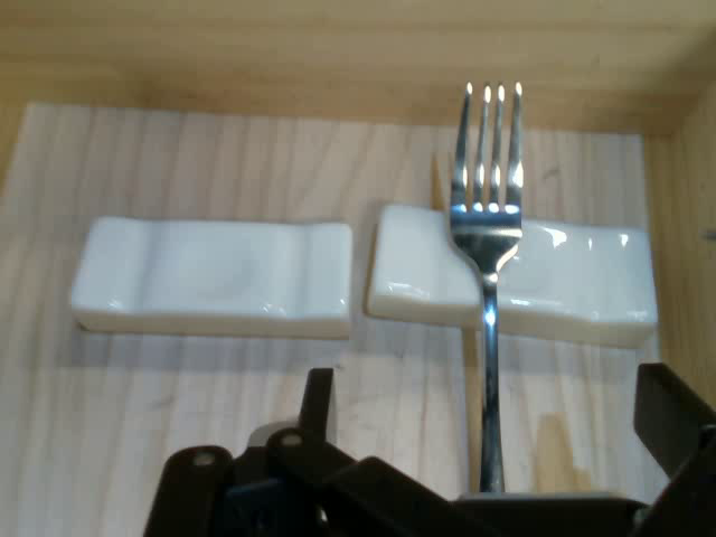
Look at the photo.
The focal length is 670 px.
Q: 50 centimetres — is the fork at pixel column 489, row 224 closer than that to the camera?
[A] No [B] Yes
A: [B]
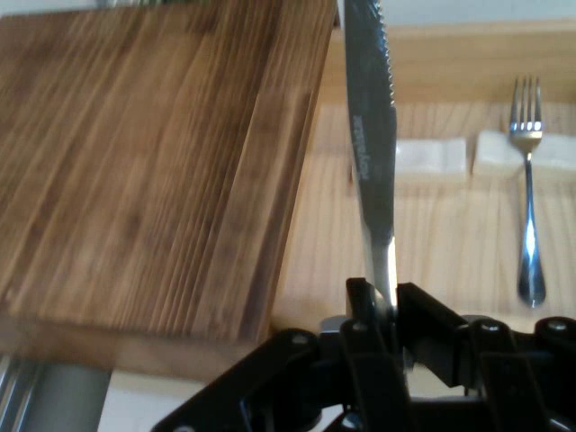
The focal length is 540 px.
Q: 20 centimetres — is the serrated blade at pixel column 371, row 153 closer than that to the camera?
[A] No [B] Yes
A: [B]
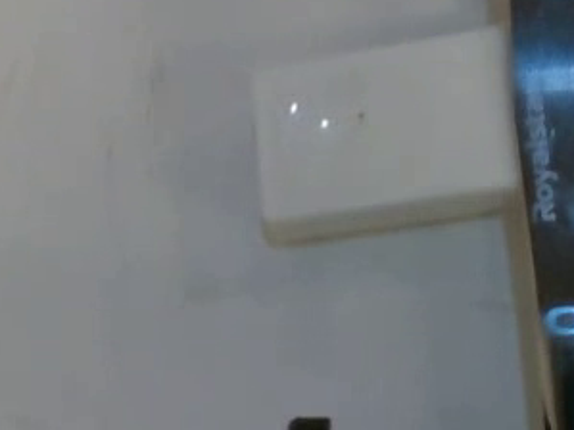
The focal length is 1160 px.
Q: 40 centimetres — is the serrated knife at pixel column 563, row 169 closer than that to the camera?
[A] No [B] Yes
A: [B]
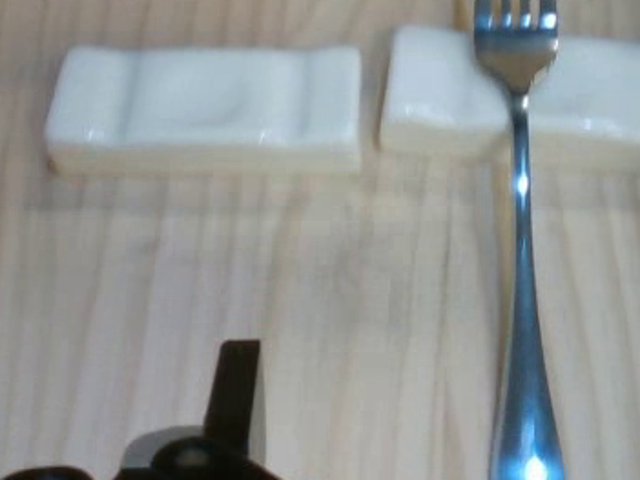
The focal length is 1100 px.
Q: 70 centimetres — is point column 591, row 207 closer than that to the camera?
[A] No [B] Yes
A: [B]
